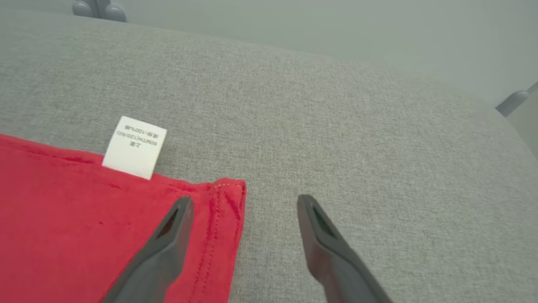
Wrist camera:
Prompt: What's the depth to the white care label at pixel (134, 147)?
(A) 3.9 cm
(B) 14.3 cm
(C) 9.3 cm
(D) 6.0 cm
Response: (B) 14.3 cm

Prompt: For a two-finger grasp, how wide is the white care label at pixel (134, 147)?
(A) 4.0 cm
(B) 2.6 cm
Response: (B) 2.6 cm

